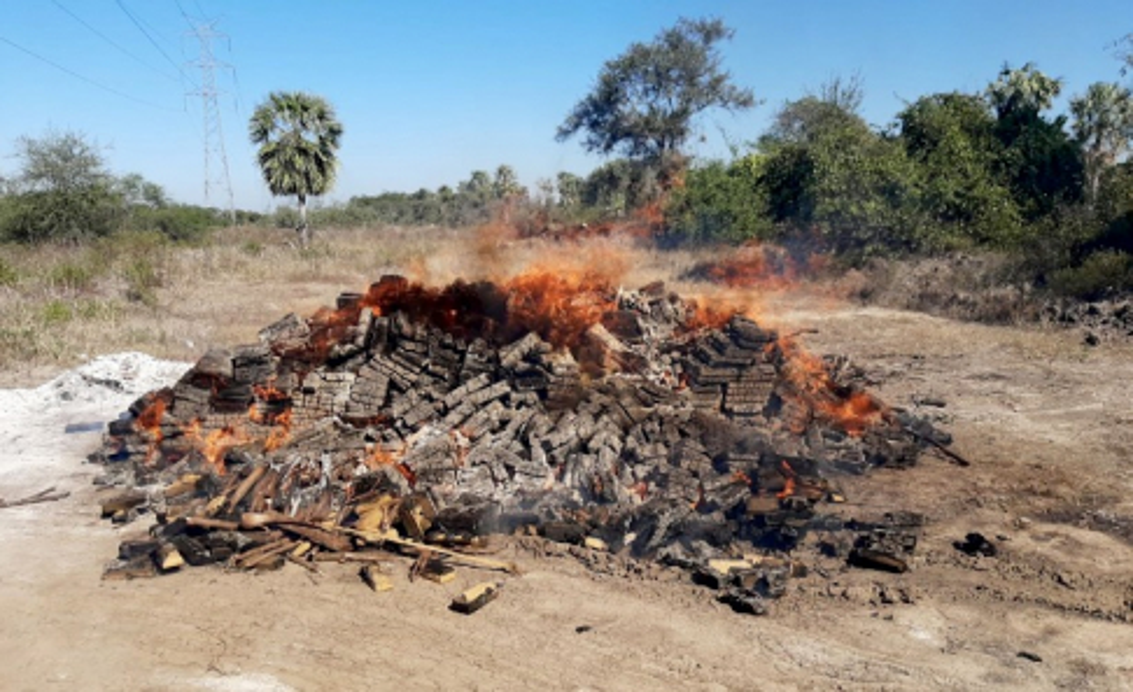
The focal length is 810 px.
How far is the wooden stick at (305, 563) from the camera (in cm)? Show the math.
Edges: (289, 556), (318, 571)
Actual size ≈ 30.0 cm
Apparent size = √((318 − 289)² + (571 − 556)²) = 33 px
Depth = focal length × actual size ÷ apparent size = 810 × 30.0 ÷ 33 = 736.4 cm
